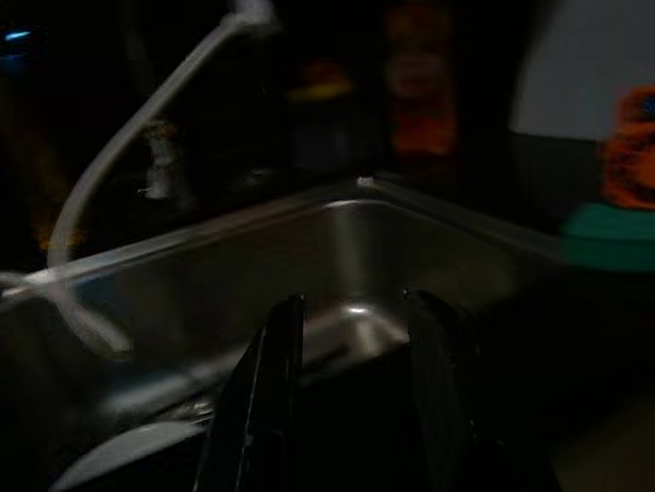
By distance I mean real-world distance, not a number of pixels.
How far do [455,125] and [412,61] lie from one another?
0.339ft

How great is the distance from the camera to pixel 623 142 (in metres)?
0.292

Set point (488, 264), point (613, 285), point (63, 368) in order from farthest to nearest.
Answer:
point (63, 368) → point (488, 264) → point (613, 285)

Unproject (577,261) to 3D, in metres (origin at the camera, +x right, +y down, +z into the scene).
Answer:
(0.164, 0.010, 0.283)

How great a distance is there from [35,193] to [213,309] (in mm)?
253

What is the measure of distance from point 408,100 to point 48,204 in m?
0.472

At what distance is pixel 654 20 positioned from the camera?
45.9 centimetres

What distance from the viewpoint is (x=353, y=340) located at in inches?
23.56

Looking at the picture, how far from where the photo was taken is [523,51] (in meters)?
0.598

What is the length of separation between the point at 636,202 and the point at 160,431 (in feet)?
1.502

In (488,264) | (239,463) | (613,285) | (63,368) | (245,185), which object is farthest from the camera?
(245,185)

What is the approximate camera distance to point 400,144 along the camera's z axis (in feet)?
2.002

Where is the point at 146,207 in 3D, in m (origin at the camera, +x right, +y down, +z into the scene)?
(-0.255, -0.054, 0.594)

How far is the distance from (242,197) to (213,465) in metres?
0.551

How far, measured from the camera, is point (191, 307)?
561 mm

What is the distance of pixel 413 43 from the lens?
0.539m

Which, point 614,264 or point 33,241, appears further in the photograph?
point 33,241

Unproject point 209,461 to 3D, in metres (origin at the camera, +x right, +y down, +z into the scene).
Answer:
(-0.017, 0.031, 0.062)

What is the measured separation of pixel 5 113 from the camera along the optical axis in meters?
0.457

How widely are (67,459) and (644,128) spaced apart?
613 mm

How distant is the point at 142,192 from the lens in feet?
1.982

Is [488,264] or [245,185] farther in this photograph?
[245,185]

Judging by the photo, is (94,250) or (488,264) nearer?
(488,264)
